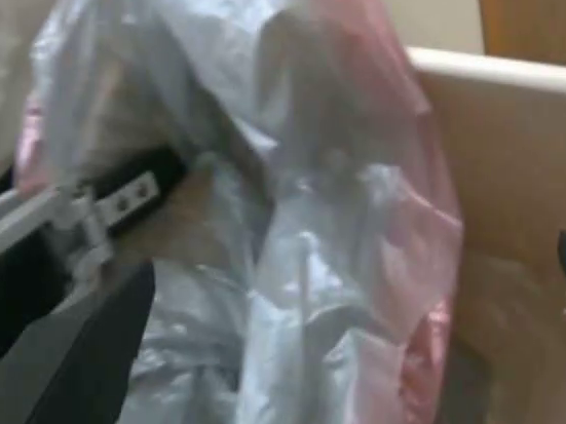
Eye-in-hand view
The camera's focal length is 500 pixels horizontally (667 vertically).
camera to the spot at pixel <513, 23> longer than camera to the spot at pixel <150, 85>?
yes
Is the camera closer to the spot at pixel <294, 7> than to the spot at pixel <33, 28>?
yes
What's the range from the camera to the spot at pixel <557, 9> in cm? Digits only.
43.9
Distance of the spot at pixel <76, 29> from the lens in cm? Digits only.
20.6
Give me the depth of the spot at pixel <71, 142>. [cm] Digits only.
22.2
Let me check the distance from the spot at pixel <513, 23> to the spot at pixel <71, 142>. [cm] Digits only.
30.7
